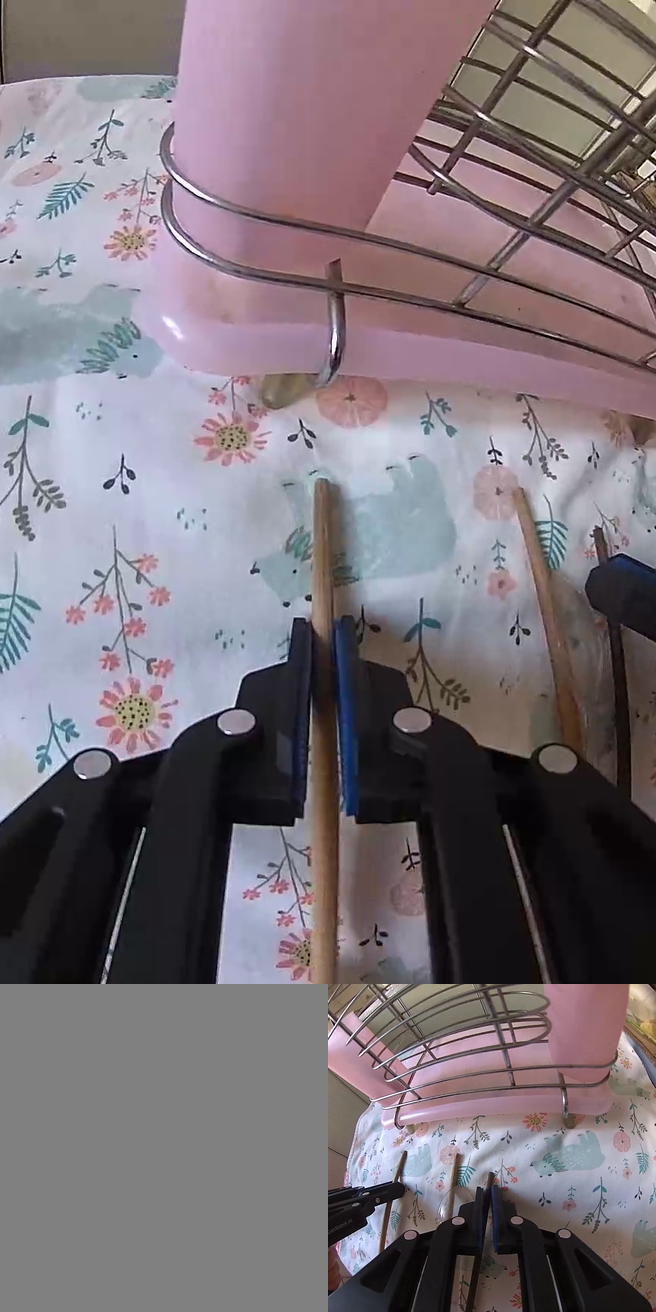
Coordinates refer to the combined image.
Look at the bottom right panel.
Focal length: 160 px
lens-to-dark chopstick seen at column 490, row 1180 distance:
128 mm
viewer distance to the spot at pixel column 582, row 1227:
96 mm
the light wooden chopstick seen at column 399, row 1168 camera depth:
163 mm
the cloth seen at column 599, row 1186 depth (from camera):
103 mm
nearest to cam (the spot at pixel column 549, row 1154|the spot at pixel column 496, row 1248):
The spot at pixel column 496, row 1248
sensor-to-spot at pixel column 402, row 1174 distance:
161 mm
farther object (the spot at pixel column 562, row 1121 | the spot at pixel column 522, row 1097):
The spot at pixel column 562, row 1121
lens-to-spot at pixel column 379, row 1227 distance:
141 mm
